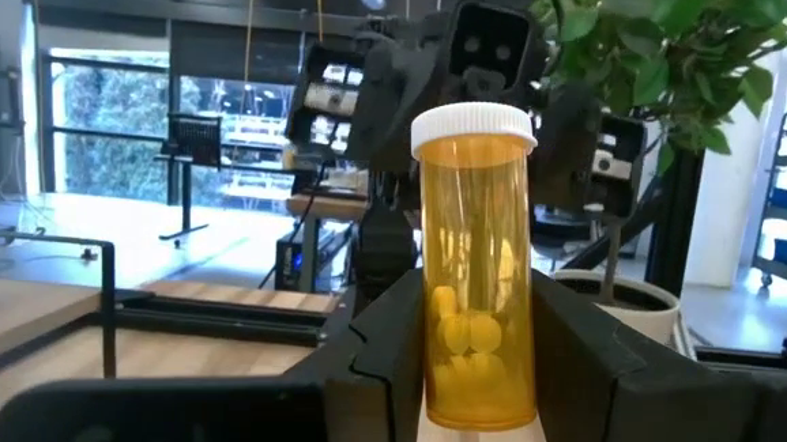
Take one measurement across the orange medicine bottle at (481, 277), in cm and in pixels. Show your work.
Physical size ≈ 2.1 cm
Endpoints: (423, 279), (530, 277)
Size in pixels = sqrt((530 - 423)^2 + (279 - 277)^2) = 107 px
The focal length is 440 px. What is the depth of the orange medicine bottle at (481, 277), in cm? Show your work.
Distance = focal length * physical size / size in pixels = 440 * 2.1 / 107 = 8.6 cm
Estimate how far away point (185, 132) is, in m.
4.00
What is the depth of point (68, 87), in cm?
415.8
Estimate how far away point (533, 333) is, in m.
0.09
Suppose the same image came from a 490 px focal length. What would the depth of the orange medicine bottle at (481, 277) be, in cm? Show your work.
Distance = focal length * physical size / size in pixels = 490 * 2.1 / 107 = 9.6 cm
